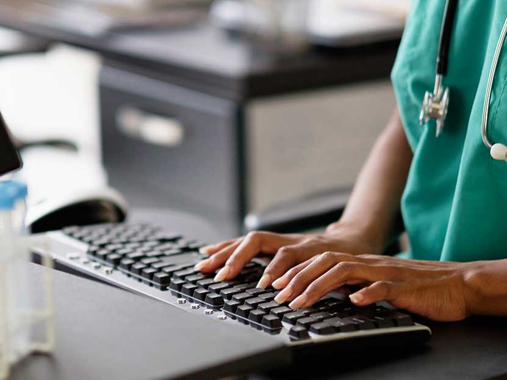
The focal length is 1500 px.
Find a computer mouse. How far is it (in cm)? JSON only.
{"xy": [76, 209], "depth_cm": 158.9}
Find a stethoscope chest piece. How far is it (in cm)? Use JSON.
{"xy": [435, 107], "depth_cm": 147.6}
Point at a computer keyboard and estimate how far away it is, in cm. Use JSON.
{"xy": [226, 298], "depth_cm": 126.6}
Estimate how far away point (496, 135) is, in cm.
139.5
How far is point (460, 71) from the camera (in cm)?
149.7
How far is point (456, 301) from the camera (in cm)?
128.8
